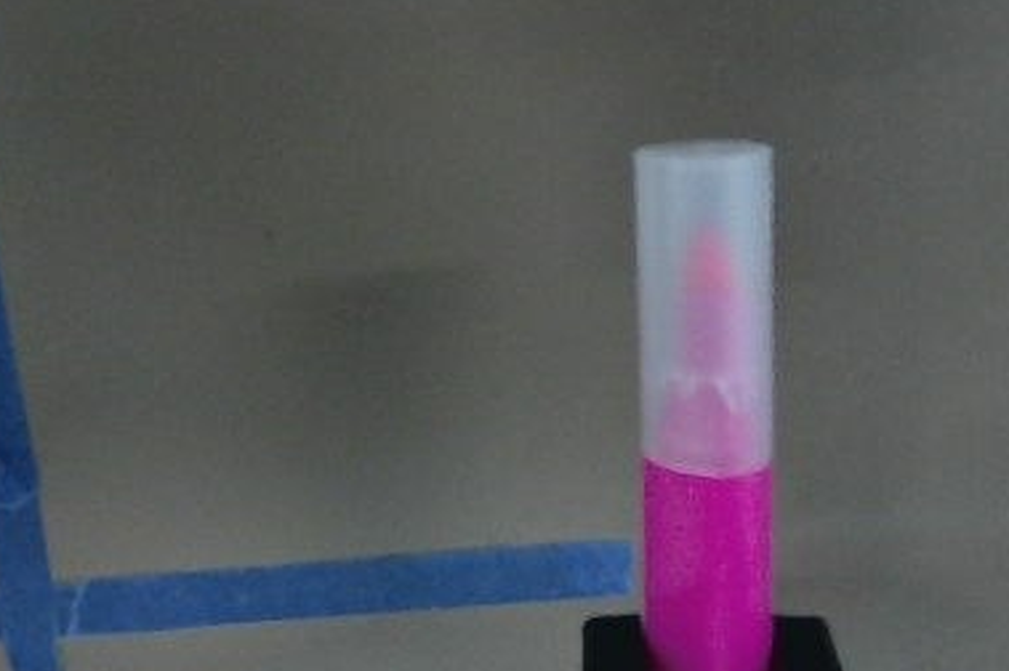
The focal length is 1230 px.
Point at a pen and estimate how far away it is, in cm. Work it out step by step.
Position in the image: (704, 193)
Endpoints: (645, 512), (770, 512)
Apparent span = 770 - 645 = 125 px
Physical span ≈ 1.5 cm
Depth = focal length · physical span / apparent span = 1230 · 1.5 / 125 = 14.8 cm
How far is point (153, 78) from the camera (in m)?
0.193
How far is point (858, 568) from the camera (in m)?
0.201
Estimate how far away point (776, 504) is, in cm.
20.0
